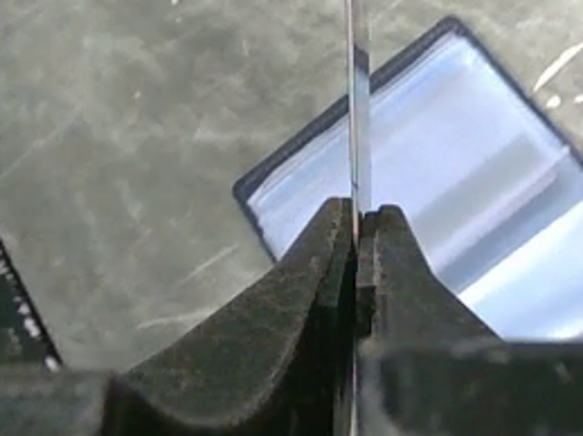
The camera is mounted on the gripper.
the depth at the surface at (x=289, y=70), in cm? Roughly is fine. 34 cm
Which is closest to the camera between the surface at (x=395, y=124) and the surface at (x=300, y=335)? the surface at (x=300, y=335)
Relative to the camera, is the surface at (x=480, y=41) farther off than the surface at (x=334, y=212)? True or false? true
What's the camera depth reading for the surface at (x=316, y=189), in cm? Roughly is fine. 31 cm
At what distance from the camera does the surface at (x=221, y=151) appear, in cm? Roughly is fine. 34 cm
